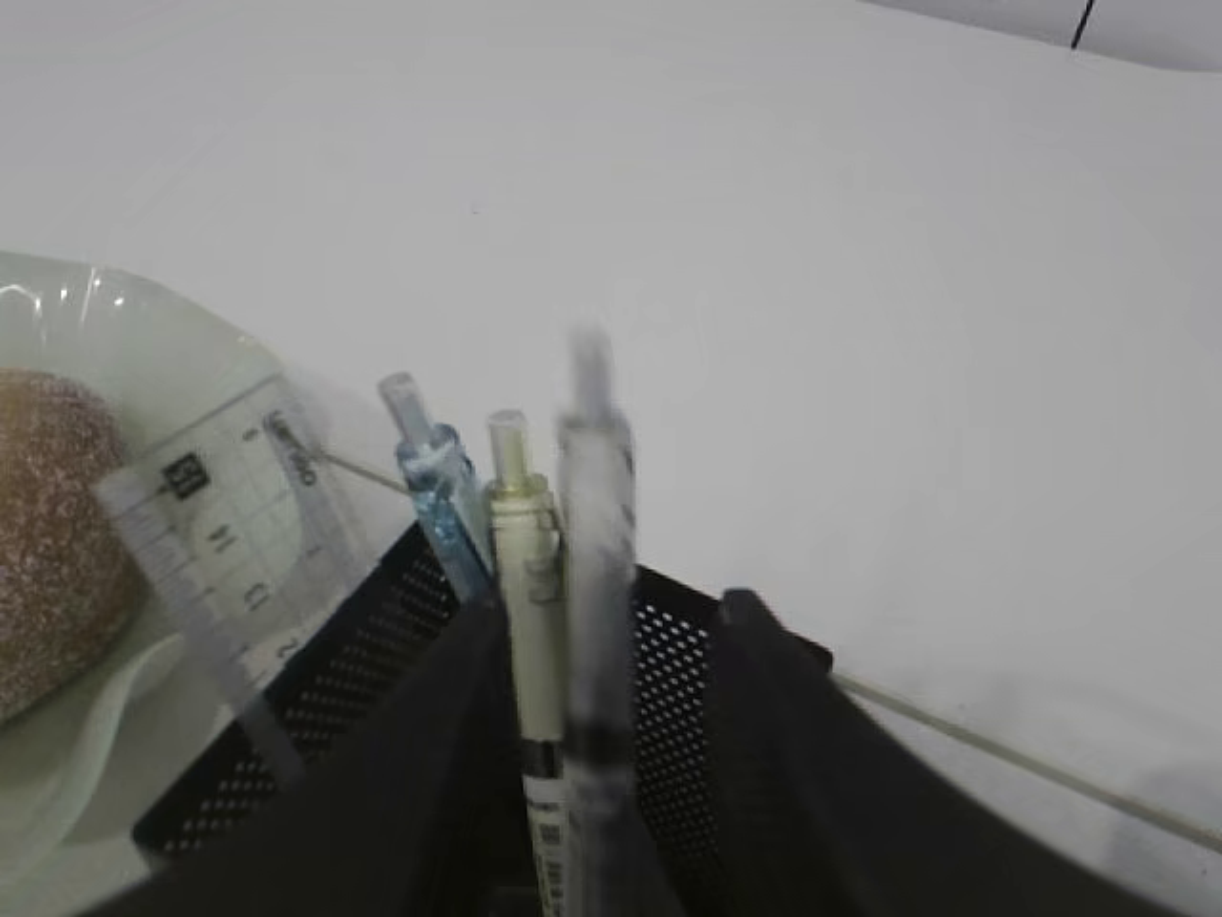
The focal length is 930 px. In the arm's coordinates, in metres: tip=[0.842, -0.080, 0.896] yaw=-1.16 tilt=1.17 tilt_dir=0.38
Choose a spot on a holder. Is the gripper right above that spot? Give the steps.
Holder: at (673, 660)
Going straight down, the gripper lands at: (563, 915)
Error right in the picture ≈ 0.014 m
Error up in the picture ≈ 0.015 m
Picture right, in the arm's axes = (cos(yaw), sin(yaw)) = (cos(-1.16), sin(-1.16)) = (0.399, -0.917)
Picture up, in the arm's axes = (-sin(yaw), cos(yaw)) = (0.917, 0.399)
Move = error right · picture right + error up · picture up = 0.014 · (0.399, -0.917) + 0.015 · (0.917, 0.399) = (0.019, -0.007) m
New position = tip + move = (0.842, -0.080) + (0.019, -0.007) = (0.861, -0.087) m
Distance to move = √(0.019² + (-0.007)²) = 0.02025 m
Lined up (within 0.02 m)? 0.02025 ≥ 0.02, so no
